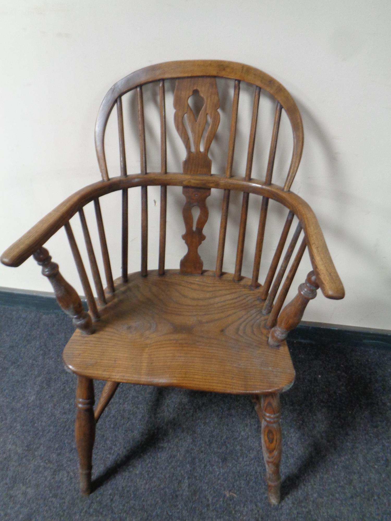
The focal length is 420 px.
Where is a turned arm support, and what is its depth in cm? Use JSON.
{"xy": [64, 292], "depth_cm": 87.4}
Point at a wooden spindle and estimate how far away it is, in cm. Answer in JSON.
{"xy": [226, 175], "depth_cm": 106.8}
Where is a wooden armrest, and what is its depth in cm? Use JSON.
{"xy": [317, 250], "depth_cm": 80.4}
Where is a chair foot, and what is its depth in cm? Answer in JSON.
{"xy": [85, 430], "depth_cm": 101.2}
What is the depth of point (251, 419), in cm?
127.2
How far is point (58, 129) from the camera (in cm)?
118.4
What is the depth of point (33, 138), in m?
1.216
